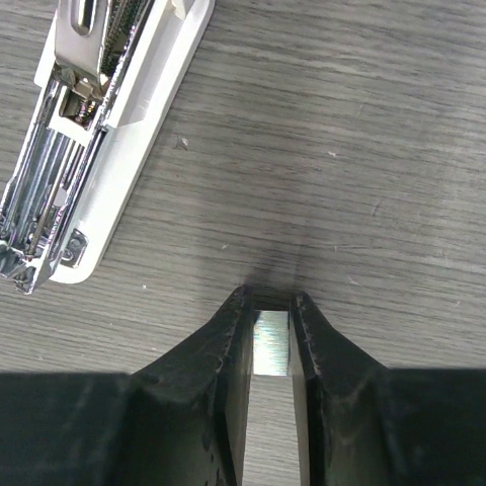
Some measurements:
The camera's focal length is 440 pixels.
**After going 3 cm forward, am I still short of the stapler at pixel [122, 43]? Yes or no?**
No

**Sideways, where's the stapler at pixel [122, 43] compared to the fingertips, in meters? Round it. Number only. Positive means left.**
0.03

